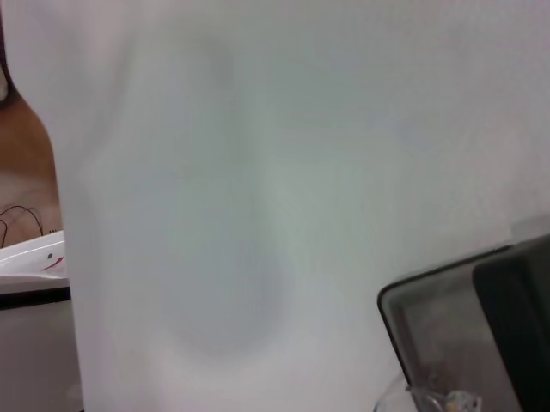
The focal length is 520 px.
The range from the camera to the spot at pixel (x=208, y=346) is 266 mm.
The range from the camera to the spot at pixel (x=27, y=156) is 1198 mm.
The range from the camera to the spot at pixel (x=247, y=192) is 267 mm.
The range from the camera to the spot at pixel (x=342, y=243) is 251 mm.
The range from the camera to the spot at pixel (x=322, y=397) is 247 mm.
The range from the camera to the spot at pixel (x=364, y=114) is 254 mm.
